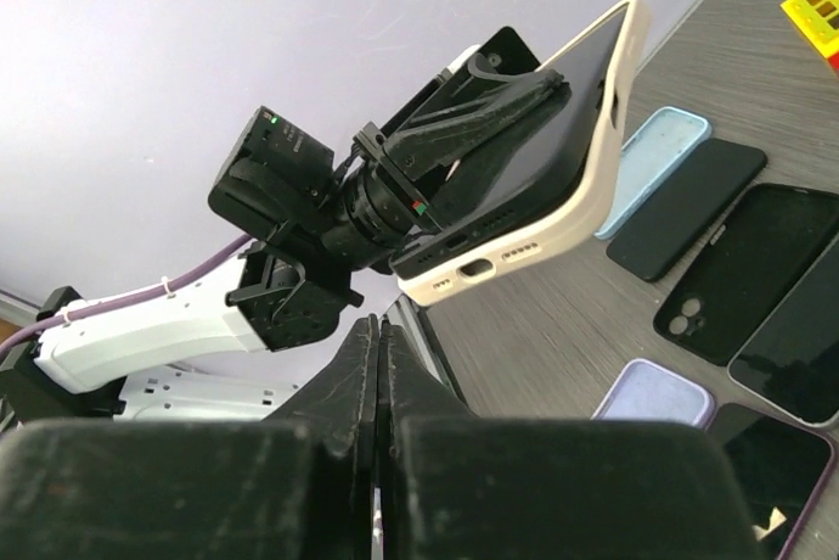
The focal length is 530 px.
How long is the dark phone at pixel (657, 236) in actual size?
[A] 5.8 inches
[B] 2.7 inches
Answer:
A
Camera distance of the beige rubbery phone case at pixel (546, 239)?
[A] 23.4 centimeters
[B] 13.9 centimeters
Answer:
B
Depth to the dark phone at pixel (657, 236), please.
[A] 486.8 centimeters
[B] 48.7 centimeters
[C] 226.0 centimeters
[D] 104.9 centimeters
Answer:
B
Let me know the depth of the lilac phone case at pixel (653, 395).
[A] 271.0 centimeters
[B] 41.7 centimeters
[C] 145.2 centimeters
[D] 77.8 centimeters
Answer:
B
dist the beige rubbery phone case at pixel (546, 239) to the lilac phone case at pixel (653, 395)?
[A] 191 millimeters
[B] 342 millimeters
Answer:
B
